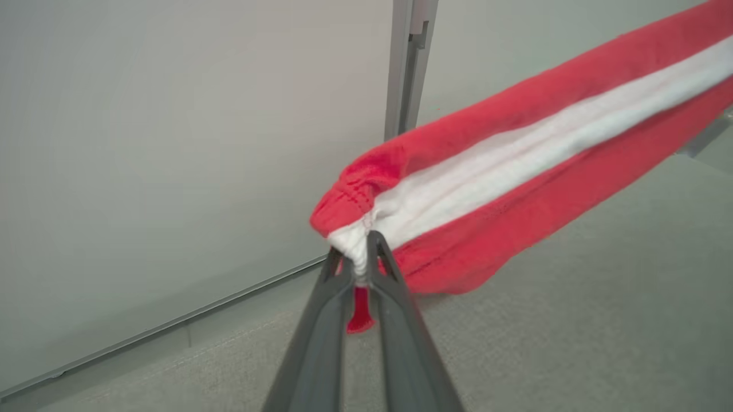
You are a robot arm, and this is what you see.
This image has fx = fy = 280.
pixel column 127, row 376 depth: 24.4 centimeters
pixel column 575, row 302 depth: 26.8 centimeters
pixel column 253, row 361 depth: 22.8 centimeters
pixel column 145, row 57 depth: 24.2 centimeters
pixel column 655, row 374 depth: 22.4 centimeters
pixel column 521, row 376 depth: 21.9 centimeters
